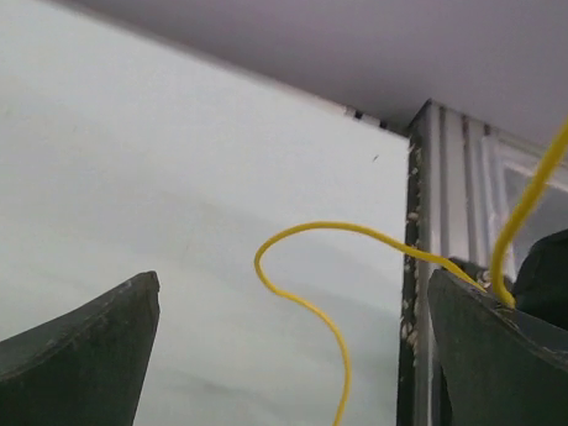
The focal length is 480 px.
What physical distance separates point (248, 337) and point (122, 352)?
0.727ft

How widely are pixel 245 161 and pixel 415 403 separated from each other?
0.783ft

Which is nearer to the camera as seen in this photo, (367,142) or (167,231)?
(167,231)

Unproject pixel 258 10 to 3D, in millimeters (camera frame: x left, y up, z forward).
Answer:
(26, 210, 506)

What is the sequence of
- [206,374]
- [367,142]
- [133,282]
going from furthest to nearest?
[367,142], [206,374], [133,282]

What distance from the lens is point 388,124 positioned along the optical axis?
0.59m

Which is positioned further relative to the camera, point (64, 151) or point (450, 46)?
point (450, 46)

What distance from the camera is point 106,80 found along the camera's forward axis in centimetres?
42.9

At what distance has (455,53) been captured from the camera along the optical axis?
0.50 metres

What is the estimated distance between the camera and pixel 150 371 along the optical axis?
0.988ft

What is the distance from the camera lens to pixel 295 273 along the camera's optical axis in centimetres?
37.5

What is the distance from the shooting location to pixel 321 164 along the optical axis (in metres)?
0.45

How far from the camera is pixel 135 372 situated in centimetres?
12.8

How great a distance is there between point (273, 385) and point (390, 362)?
9.5 centimetres

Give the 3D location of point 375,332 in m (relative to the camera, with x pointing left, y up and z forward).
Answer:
(-0.071, -0.092, 0.367)

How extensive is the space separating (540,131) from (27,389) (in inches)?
23.57

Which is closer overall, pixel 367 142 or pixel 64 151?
pixel 64 151

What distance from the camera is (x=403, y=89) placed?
0.55 m

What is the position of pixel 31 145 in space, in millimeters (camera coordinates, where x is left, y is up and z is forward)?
(190, 51, 369)

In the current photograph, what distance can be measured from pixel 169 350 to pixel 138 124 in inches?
7.77

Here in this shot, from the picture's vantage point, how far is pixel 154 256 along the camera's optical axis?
0.35 metres

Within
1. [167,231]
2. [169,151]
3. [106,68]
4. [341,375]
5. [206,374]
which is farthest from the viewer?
[106,68]

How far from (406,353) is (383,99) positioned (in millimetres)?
311
